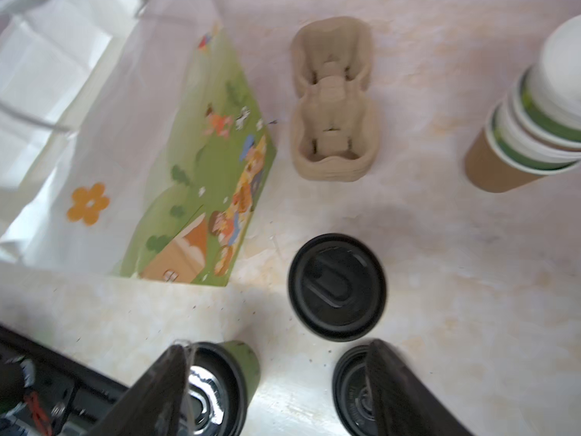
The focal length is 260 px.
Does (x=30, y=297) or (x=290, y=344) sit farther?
(x=30, y=297)

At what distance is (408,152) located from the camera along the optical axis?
1.234ft

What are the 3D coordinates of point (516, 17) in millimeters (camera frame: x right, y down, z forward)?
(340, -284, 401)

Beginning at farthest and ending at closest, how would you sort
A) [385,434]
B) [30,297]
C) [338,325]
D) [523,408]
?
[30,297]
[523,408]
[338,325]
[385,434]

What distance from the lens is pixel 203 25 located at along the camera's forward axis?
0.623 feet

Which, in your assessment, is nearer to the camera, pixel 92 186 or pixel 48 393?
pixel 92 186

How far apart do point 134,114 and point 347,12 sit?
1.490 ft

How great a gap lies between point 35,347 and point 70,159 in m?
0.446

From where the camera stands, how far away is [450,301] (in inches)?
12.77

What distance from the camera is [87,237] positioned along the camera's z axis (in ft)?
0.495

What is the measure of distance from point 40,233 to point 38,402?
40.5cm

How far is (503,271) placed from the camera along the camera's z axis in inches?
12.74

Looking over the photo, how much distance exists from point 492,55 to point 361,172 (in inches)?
11.15

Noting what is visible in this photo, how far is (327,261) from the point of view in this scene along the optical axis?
23.5 centimetres

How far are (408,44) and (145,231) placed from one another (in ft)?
1.522

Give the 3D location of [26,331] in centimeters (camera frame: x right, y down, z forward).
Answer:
(-43.1, 17.4, 40.1)

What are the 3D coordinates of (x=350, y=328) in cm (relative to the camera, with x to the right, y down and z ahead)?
(4.9, 8.6, 22.4)

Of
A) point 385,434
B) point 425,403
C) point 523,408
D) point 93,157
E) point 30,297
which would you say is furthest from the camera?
point 30,297

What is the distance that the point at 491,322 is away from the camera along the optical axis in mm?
313

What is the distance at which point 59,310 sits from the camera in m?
0.401

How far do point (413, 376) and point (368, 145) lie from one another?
0.890 ft

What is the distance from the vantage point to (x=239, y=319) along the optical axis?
0.356 meters

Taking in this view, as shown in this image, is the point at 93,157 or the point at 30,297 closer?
the point at 93,157
